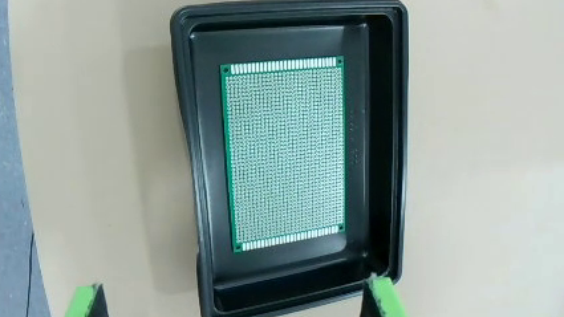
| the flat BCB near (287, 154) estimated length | 120 mm. |
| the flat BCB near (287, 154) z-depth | 296 mm. |
